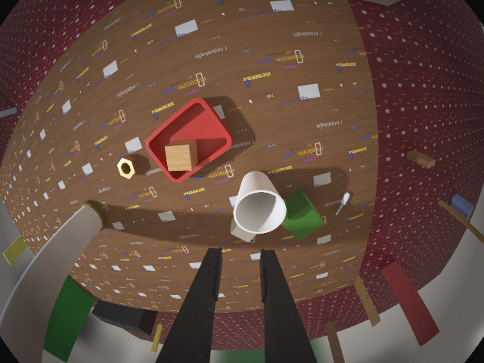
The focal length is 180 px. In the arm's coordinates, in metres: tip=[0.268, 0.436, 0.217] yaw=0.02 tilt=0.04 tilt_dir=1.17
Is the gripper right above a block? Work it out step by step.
Block: at (181, 155)
Spot straight below the gripper: (242, 160)
Offset right in the picture ≈ -0.092 m
Offset up in the picture ≈ 0.021 m
Picture right, in the arm's axes = (cos(yaw), sin(yaw)) = (cos(0.02), sin(0.02)) = (1.000, 0.020)
Picture up, in the arm's axes = (-sin(yaw), cos(yaw)) = (-0.020, 1.000)
Move = offset right × picture right + offset up × picture up = -0.092 × (1.000, 0.020) + 0.021 × (-0.020, 1.000) = (-0.092, 0.019) m
New position = tip + move = (0.268, 0.436) + (-0.092, 0.019) = (0.176, 0.455) m
Length of the move = √((-0.092)² + 0.019²) = 0.094 m
Lined up (within 0.02 m)? 0.094 ≥ 0.02, so no
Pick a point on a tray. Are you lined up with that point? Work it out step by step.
Tray: at (190, 130)
Spot straight below the gripper: (242, 160)
Offset right in the picture ≈ -0.087 m
Offset up in the picture ≈ 0.053 m
Picture right, in the arm's axes = (cos(yaw), sin(yaw)) = (cos(0.02), sin(0.02)) = (1.000, 0.020)
Picture up, in the arm's axes = (-sin(yaw), cos(yaw)) = (-0.020, 1.000)
Move = offset right × picture right + offset up × picture up = -0.087 × (1.000, 0.020) + 0.053 × (-0.020, 1.000) = (-0.088, 0.051) m
New position = tip + move = (0.268, 0.436) + (-0.088, 0.051) = (0.180, 0.487) m
Length of the move = √((-0.088)² + 0.051²) = 0.102 m
Lined up (within 0.02 m)? 0.102 ≥ 0.02, so no
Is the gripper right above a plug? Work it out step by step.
Plug: at (342, 202)
Spot straight below the gripper: (242, 160)
Offset right in the picture ≈ 0.213 m
Offset up in the picture ≈ -0.078 m
Picture right, in the arm's axes = (cos(yaw), sin(yaw)) = (cos(0.02), sin(0.02)) = (1.000, 0.020)
Picture up, in the arm's axes = (-sin(yaw), cos(yaw)) = (-0.020, 1.000)
Move = offset right × picture right + offset up × picture up = 0.213 × (1.000, 0.020) + (-0.078) × (-0.020, 1.000) = (0.215, -0.074) m
New position = tip + move = (0.268, 0.436) + (0.215, -0.074) = (0.483, 0.362) m
Length of the move = √(0.215² + (-0.074)²) = 0.227 m
Lined up (within 0.02 m)? 0.227 ≥ 0.02, so no
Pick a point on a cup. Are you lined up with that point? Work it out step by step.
Cup: at (259, 205)
Spot straight below the gripper: (242, 160)
Offset right in the picture ≈ 0.032 m
Offset up in the picture ≈ -0.071 m
Picture right, in the arm's axes = (cos(yaw), sin(yaw)) = (cos(0.02), sin(0.02)) = (1.000, 0.020)
Picture up, in the arm's axes = (-sin(yaw), cos(yaw)) = (-0.020, 1.000)
Move = offset right × picture right + offset up × picture up = 0.032 × (1.000, 0.020) + (-0.071) × (-0.020, 1.000) = (0.033, -0.070) m
New position = tip + move = (0.268, 0.436) + (0.033, -0.070) = (0.301, 0.366) m
Length of the move = √(0.033² + (-0.070)²) = 0.077 m
Lined up (within 0.02 m)? 0.077 ≥ 0.02, so no
